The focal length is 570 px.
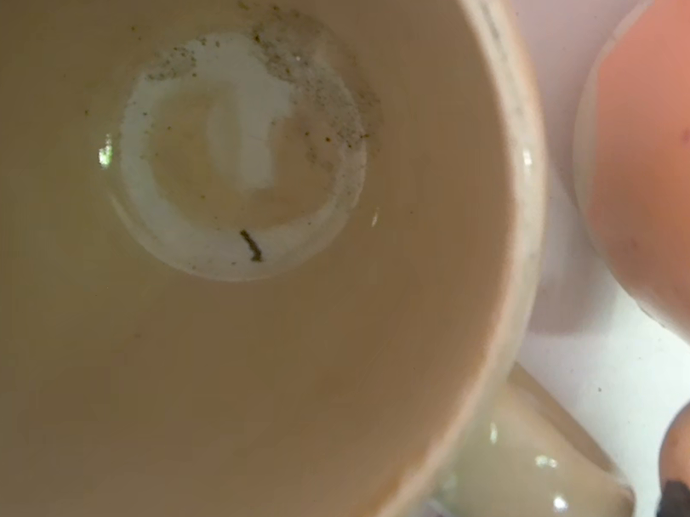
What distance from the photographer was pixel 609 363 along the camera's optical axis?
0.507 feet

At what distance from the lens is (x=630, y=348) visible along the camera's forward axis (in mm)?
153

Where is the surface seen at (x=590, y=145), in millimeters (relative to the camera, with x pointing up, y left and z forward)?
(24, -55, 120)

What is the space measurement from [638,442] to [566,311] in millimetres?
46

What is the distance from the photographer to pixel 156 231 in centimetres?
14.0

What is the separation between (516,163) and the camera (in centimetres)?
5.7

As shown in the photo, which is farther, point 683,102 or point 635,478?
point 635,478

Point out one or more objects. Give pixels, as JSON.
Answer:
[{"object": "beige-yellow mug", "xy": [100, 172]}]

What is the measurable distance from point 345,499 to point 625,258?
0.230ft

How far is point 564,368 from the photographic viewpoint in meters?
0.155

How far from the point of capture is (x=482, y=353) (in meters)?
0.061

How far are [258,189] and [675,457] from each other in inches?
4.24

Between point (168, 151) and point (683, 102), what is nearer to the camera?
point (683, 102)

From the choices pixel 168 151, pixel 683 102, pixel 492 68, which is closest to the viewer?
pixel 492 68

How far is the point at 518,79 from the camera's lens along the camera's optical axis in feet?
0.181

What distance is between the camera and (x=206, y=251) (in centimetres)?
14.2

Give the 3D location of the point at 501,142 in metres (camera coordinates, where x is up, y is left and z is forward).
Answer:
(0.011, -0.016, 0.058)
